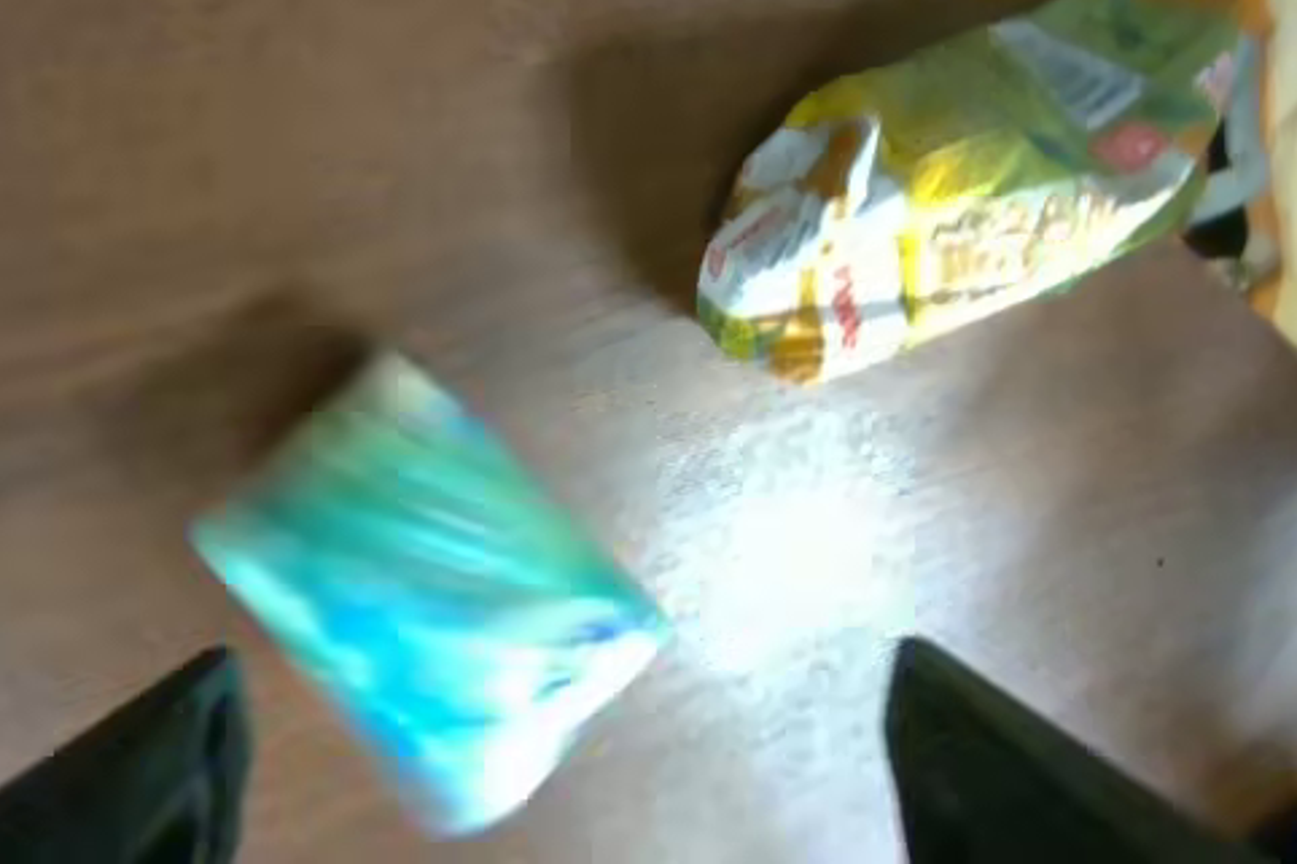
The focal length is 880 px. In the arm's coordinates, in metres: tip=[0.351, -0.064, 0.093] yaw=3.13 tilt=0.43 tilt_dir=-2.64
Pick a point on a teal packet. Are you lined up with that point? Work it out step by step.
Teal packet: pixel (423, 590)
Where the gripper would land: (431, 489)
Error right in the picture ≈ -0.004 m
Error up in the picture ≈ -0.016 m
Picture right, in the arm's axes = (cos(yaw), sin(yaw)) = (cos(3.13), sin(3.13)) = (-1.000, 0.012)
Picture up, in the arm's axes = (-sin(yaw), cos(yaw)) = (-0.012, -1.000)
Move = error right * picture right + error up * picture up = -0.004 * (-1.000, 0.012) + (-0.016) * (-0.012, -1.000) = (0.004, 0.016) m
Target = tip + move = (0.351, -0.064) + (0.004, 0.016) = (0.355, -0.048) m
Distance to move = sqrt(0.004^2 + 0.016^2) = 0.016 m
Lined up (within 0.02 m)? 0.016 < 0.02, so yes
